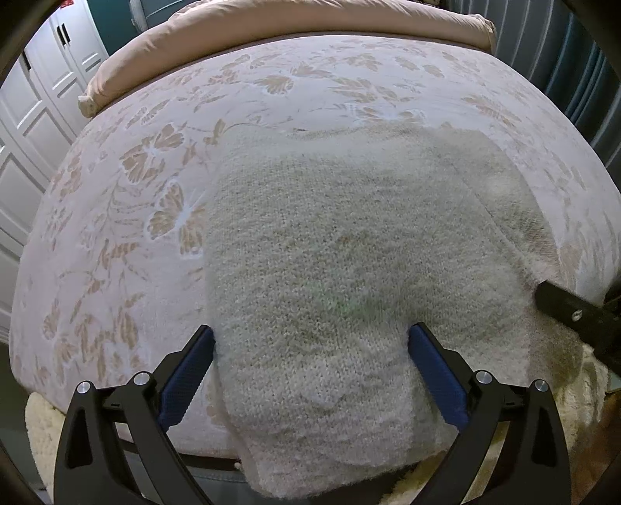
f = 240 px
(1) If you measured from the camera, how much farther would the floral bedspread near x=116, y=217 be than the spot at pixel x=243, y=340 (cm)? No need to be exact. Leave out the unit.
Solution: 13
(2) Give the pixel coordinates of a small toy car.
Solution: can't see any small toy car
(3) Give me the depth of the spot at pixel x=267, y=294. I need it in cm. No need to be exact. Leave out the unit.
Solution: 10
